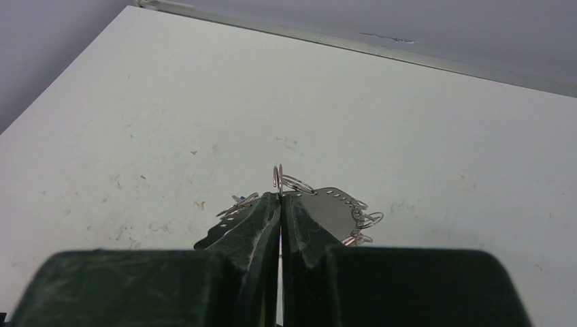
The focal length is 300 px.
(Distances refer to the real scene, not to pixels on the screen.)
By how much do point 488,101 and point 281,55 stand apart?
13.50 inches

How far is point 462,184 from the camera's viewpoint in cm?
37.0

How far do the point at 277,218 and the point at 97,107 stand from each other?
0.617 meters

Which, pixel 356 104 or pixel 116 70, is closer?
pixel 356 104

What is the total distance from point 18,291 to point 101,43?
1.779 feet

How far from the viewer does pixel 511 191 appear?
35.4 cm

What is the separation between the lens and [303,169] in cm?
42.7

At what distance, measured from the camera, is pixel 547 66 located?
0.419 m

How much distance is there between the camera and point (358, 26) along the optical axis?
20.40 inches

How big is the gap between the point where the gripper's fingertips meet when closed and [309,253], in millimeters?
76

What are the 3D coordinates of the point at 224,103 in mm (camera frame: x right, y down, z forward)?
(-109, -105, 520)

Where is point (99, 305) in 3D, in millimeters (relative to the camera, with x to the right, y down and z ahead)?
(-19, 15, 30)

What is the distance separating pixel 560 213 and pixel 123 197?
590 mm

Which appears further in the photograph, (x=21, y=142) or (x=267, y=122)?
(x=21, y=142)

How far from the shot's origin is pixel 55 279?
32 millimetres

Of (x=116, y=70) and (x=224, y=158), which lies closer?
(x=224, y=158)

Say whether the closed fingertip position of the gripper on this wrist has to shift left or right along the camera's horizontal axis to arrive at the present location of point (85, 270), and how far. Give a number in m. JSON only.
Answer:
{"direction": "left", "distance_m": 0.019}

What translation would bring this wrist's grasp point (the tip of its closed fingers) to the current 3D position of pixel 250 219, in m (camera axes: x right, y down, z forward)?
(-0.010, 0.002, -0.044)

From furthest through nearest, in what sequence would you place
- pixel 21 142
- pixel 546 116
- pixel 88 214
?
1. pixel 21 142
2. pixel 88 214
3. pixel 546 116

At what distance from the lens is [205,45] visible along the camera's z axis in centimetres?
60.8

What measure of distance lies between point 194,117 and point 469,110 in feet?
1.420

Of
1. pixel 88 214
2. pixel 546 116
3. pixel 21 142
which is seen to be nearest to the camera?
pixel 546 116

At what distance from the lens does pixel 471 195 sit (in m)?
0.362

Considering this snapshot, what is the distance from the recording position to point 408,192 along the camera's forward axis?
379 millimetres

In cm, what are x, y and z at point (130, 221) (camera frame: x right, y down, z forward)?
(-23.8, 8.8, 44.7)

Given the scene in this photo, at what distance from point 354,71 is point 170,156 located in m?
0.337

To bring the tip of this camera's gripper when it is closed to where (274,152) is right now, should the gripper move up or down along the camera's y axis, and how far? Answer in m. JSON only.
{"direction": "up", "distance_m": 0.033}
